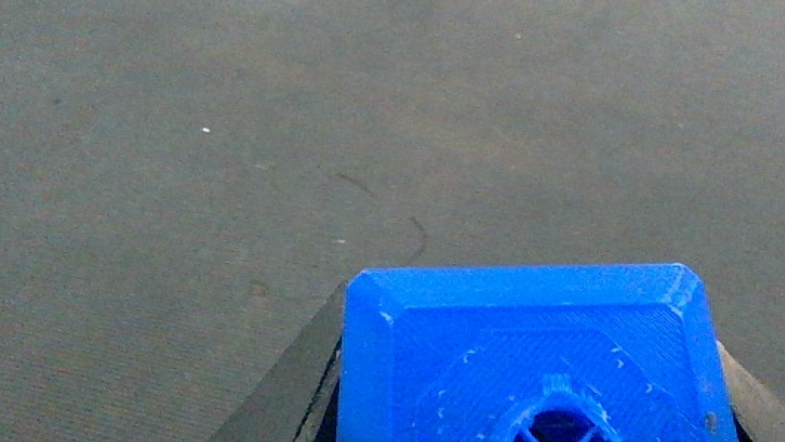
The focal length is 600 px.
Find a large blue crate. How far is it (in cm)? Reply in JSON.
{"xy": [493, 380], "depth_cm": 6.5}
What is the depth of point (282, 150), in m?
0.45
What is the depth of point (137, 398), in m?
0.30
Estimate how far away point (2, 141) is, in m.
0.46
